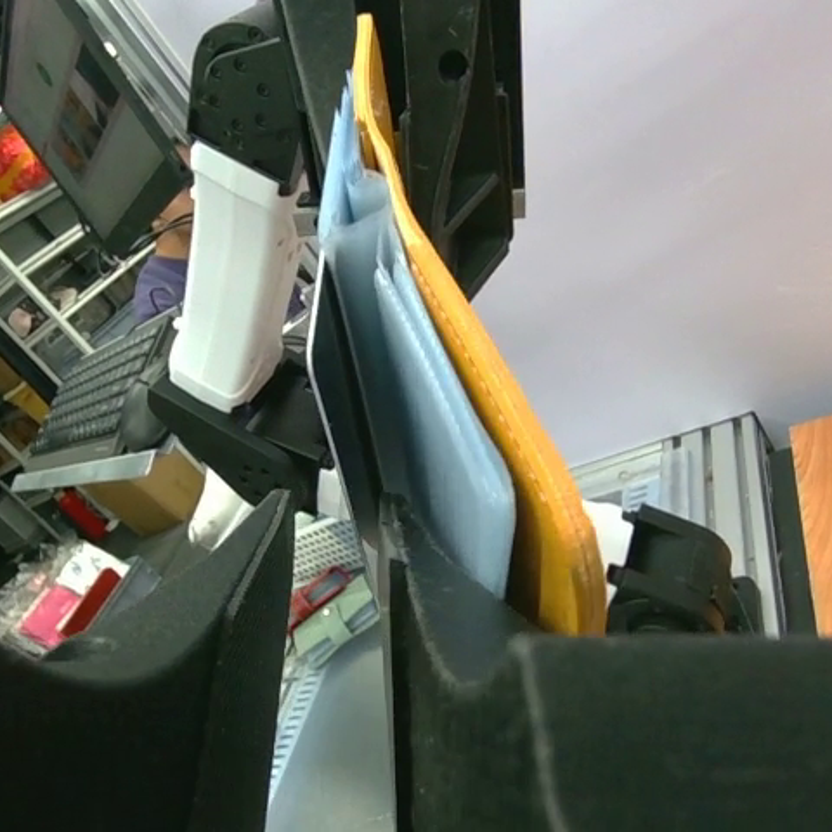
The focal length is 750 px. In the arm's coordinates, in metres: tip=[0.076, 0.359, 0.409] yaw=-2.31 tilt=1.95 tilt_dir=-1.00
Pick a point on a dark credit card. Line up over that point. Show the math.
Dark credit card: pixel (333, 373)
Going straight down, the gripper lands: below the picture
Offset right in the picture ≈ 0.016 m
Offset up in the picture ≈ 0.001 m
Picture right, in the arm's axes = (cos(yaw), sin(yaw)) = (cos(-2.31), sin(-2.31)) = (-0.674, -0.739)
Picture up, in the arm's axes = (-sin(yaw), cos(yaw)) = (0.739, -0.674)
Move = offset right · picture right + offset up · picture up = 0.016 · (-0.674, -0.739) + 0.001 · (0.739, -0.674) = (-0.010, -0.012) m
Goal = tip + move = (0.076, 0.359) + (-0.010, -0.012) = (0.066, 0.347) m
Distance to move = √((-0.010)² + (-0.012)²) = 0.016 m
Lined up already (within 0.02 m)? 0.016 < 0.02, so yes
